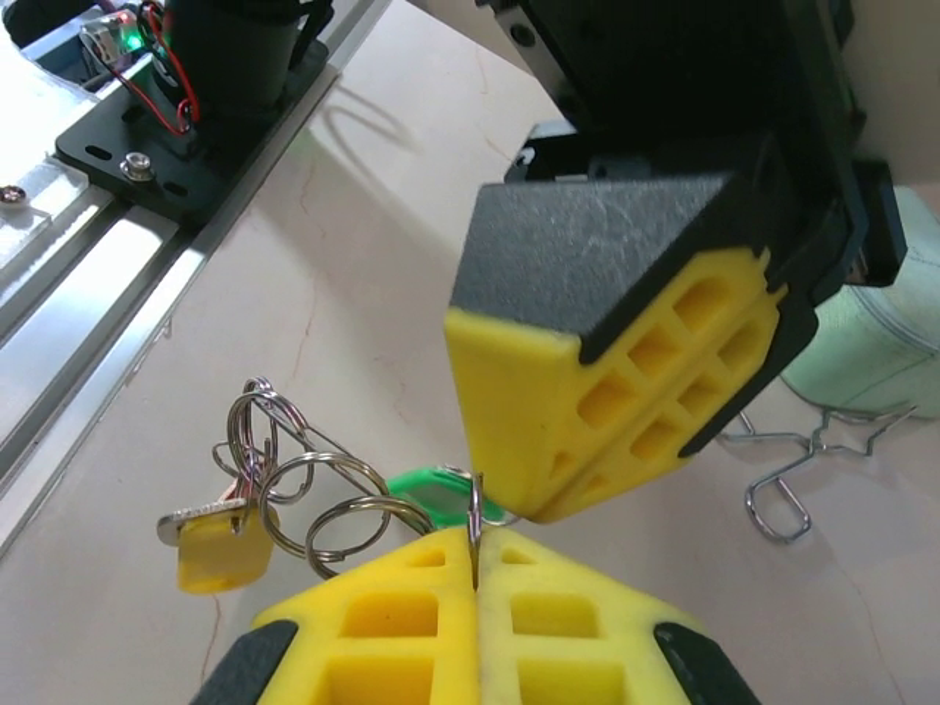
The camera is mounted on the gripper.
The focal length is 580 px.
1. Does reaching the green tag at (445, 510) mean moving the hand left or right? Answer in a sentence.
To center on the green tag at (445, 510), the arm must translate left.
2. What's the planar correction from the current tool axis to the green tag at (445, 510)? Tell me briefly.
Go 0.010m to the left and 0.073m down.
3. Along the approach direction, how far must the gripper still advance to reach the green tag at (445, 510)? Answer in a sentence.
Along the tool axis, the green tag at (445, 510) sits beyond the tool tip by 0.092m.
